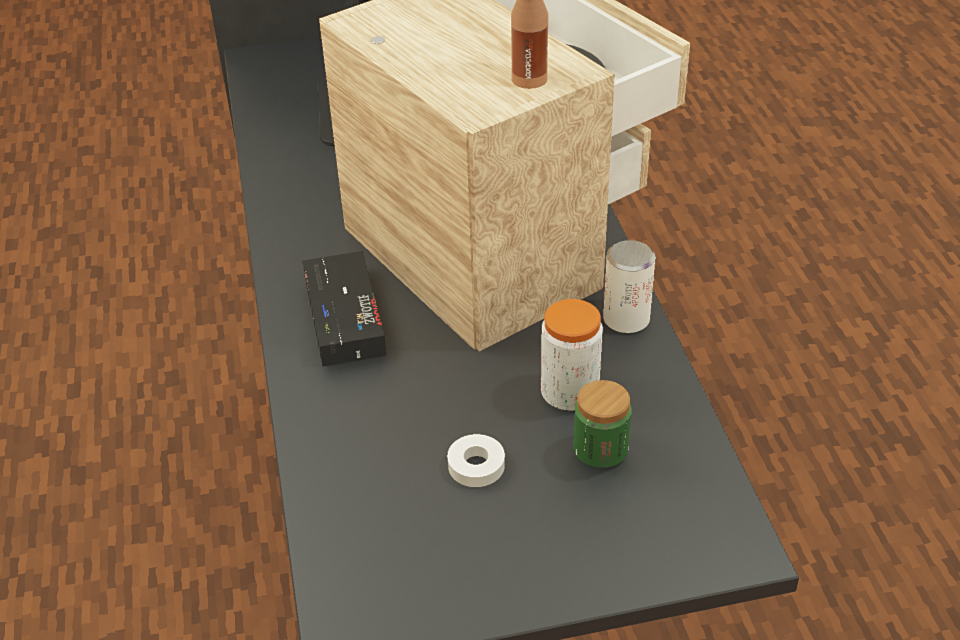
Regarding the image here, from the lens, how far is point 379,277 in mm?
1857

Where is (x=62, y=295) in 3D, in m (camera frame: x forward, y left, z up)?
(3.231, 1.092, 0.064)

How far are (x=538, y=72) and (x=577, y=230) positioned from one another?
0.836ft

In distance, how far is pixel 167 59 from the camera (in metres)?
4.134

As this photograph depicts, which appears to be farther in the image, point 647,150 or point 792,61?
point 792,61

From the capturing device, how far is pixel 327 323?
172.4 centimetres

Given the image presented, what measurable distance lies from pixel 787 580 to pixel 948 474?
1.436 m

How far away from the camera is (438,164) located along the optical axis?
5.217ft

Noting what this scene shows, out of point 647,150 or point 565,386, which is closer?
point 565,386

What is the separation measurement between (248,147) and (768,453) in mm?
1358

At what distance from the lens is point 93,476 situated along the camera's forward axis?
275.9 centimetres

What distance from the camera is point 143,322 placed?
3143 mm

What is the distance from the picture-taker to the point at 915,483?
105.72 inches

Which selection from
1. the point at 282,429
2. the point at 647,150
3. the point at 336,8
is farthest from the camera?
the point at 336,8

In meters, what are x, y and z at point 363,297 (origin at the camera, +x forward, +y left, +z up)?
(1.763, 0.166, 0.032)

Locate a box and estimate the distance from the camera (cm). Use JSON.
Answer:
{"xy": [344, 308], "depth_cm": 174.7}

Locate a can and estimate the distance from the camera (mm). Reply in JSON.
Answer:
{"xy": [628, 286], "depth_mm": 1688}

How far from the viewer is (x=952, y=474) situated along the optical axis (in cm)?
270.2

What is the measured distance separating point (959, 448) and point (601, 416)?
5.146ft
